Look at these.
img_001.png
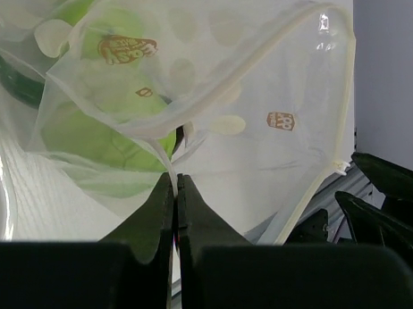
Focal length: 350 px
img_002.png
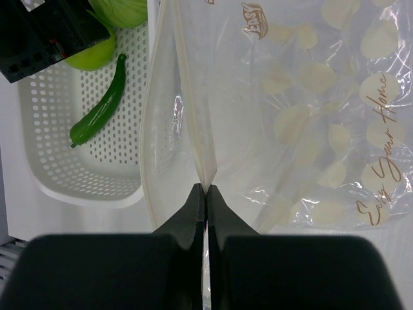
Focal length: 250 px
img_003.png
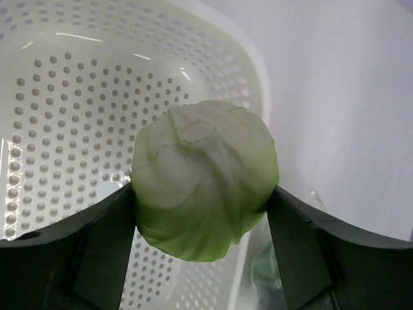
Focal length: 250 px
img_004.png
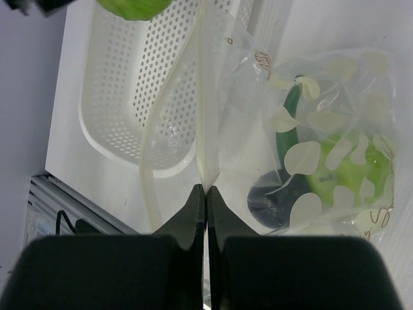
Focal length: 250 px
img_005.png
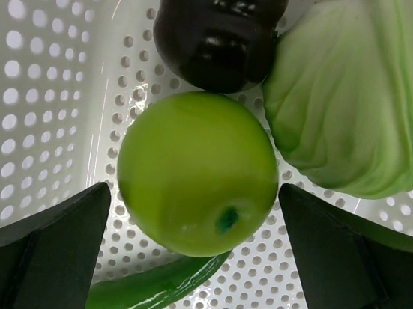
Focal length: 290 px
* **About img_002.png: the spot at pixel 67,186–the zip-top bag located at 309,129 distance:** 346 mm
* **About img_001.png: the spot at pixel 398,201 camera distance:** 299 mm
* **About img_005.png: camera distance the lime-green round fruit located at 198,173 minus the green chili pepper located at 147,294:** -78 mm
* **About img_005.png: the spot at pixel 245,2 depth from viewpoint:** 117 mm
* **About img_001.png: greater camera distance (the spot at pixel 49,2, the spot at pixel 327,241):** the spot at pixel 327,241
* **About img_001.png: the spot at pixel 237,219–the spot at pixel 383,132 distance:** 444 mm
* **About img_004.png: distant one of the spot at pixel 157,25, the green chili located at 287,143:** the spot at pixel 157,25
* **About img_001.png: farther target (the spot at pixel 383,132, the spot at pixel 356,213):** the spot at pixel 383,132
